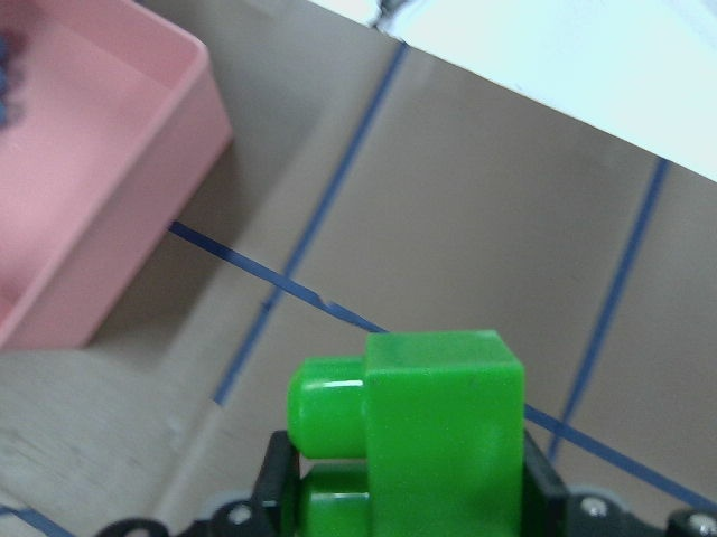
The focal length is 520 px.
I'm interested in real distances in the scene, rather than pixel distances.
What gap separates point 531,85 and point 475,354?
0.451m

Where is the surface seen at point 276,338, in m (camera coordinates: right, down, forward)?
(-0.066, 0.055, 0.408)

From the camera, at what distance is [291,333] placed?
40.9cm

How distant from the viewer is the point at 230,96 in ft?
1.495

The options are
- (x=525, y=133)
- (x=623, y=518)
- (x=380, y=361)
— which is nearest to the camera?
(x=623, y=518)

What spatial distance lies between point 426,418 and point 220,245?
33.5 cm

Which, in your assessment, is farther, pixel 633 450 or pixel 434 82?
pixel 434 82

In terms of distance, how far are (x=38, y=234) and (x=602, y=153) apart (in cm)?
47.3

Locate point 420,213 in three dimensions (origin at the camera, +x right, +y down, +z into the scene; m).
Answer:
(0.049, -0.046, 0.427)

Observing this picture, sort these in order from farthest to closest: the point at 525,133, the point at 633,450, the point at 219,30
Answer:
the point at 219,30
the point at 525,133
the point at 633,450

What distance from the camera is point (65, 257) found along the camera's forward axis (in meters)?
0.324

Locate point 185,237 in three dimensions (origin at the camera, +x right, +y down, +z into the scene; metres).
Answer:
(-0.144, -0.025, 0.429)

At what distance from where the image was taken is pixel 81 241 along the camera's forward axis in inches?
12.96

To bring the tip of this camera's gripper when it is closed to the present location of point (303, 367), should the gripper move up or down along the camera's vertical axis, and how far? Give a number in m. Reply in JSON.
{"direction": "up", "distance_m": 0.031}

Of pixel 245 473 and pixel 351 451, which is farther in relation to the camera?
pixel 245 473

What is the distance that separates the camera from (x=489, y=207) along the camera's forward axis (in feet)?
1.399

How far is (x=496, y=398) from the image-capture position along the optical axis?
12.3cm

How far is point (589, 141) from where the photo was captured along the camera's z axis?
0.436m

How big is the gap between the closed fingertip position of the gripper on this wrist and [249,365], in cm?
26.4

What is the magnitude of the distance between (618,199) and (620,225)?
0.072 ft

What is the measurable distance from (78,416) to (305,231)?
226 mm

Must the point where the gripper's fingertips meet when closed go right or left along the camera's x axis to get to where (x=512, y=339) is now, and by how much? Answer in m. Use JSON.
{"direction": "right", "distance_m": 0.105}

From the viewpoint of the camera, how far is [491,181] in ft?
1.415

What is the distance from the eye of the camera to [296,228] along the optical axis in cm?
42.8

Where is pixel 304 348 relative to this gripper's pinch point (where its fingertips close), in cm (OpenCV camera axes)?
(-5.6, 0.5, 24.6)

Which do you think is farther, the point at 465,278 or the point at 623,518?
the point at 465,278

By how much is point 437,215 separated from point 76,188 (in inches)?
11.94
